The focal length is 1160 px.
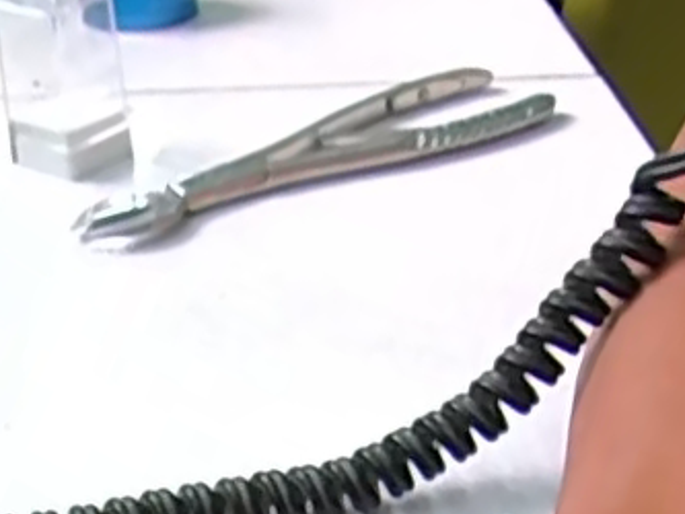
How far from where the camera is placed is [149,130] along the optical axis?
1.671 ft

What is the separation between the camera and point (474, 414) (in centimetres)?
25.9

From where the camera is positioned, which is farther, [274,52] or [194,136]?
[274,52]

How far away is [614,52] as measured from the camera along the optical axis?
114.5 cm

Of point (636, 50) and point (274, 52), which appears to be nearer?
point (274, 52)

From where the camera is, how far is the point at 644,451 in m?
0.22

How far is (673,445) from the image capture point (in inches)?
8.47

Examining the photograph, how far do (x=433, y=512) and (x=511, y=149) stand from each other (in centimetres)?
20.9

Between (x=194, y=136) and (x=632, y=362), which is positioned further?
(x=194, y=136)

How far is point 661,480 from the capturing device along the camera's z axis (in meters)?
0.21

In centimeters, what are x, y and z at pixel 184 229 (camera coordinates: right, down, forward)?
(-5.3, -0.9, 38.4)

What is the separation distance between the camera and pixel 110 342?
14.58 inches

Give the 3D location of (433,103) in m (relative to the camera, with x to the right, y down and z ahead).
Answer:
(0.037, -0.062, 0.475)

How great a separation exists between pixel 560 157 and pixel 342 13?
34.8 centimetres

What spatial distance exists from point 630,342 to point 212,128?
0.977 ft

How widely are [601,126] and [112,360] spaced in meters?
0.22

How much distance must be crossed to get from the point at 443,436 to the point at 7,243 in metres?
0.18

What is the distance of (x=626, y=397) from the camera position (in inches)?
9.25

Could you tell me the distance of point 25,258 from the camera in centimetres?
37.0

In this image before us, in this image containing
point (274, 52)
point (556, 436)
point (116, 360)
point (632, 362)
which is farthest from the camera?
point (274, 52)

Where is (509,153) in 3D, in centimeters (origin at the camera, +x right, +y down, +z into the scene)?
(6.3, -3.9, 44.1)

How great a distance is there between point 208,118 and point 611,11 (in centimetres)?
66.6

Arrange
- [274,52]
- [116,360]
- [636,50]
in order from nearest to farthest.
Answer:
[116,360], [274,52], [636,50]
